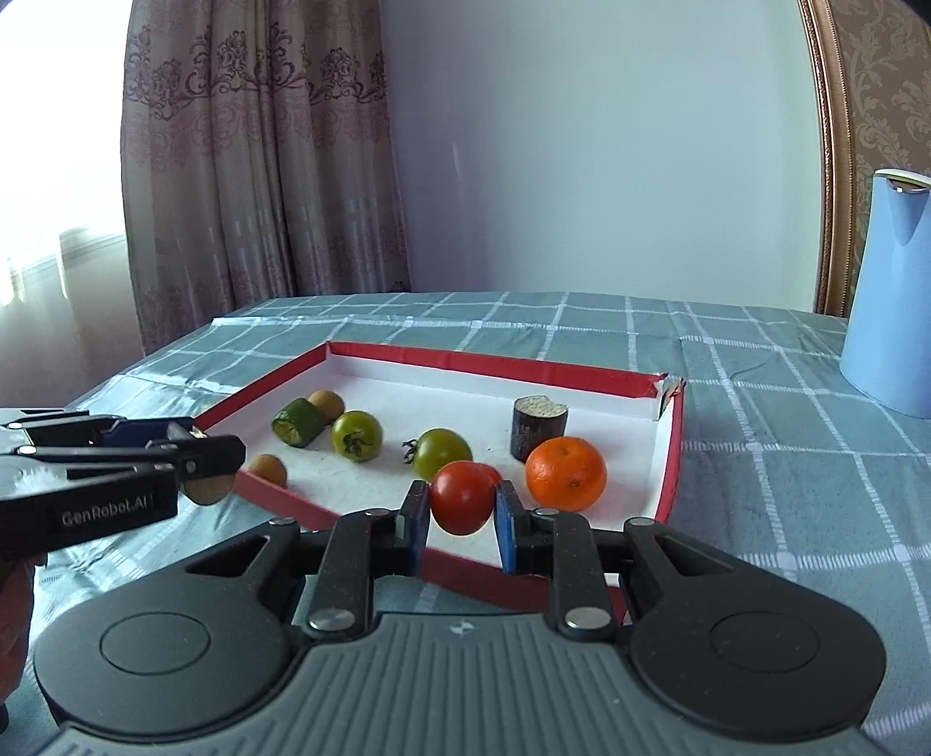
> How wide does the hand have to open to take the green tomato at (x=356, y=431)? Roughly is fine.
Roughly 3 centimeters.
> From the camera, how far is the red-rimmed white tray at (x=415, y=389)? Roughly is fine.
Roughly 38 centimeters.
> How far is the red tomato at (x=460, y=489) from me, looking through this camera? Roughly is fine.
Roughly 13 centimeters.
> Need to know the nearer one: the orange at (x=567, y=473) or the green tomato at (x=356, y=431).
The orange.
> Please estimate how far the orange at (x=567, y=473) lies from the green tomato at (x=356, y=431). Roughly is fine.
Roughly 14 centimeters.
